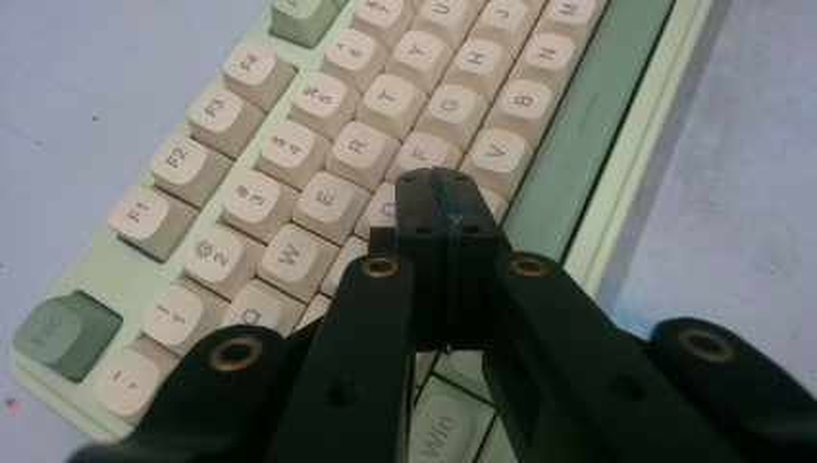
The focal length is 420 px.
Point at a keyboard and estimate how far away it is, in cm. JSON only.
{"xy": [511, 91], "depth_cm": 12.4}
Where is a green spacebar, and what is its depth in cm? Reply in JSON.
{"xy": [553, 191], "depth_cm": 11.3}
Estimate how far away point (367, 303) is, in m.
0.069
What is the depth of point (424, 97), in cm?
13.1
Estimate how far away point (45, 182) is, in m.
0.180
